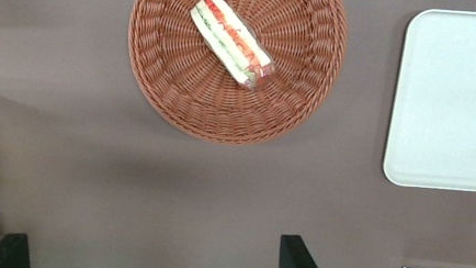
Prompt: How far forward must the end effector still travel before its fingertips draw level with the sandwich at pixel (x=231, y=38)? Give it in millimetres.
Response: Around 387 mm.

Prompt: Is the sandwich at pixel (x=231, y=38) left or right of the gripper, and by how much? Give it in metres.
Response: 0.068 m right.

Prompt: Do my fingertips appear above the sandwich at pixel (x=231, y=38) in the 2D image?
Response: No.

